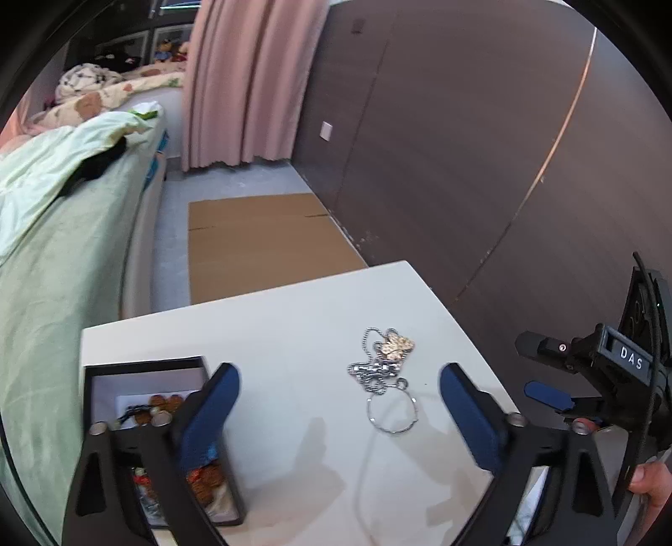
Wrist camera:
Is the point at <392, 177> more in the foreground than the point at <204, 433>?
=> no
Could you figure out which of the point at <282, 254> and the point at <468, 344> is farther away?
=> The farther one is the point at <282, 254>.
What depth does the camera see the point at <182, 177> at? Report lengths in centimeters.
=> Roughly 121.5 centimetres from the viewpoint.
